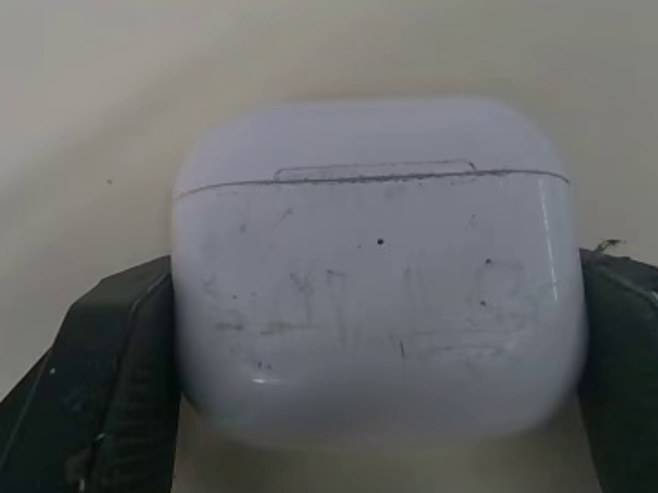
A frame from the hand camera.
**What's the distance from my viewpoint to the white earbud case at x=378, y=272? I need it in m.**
That's 0.082 m.

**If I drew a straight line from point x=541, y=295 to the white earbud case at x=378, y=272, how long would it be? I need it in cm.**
Roughly 1.9 cm.

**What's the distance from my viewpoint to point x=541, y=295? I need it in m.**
Maybe 0.083 m.

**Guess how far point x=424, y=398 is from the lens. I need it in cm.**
Its depth is about 8.1 cm.

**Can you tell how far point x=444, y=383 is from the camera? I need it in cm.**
I'd say 8.1 cm.

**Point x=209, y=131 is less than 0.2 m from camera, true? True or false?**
True

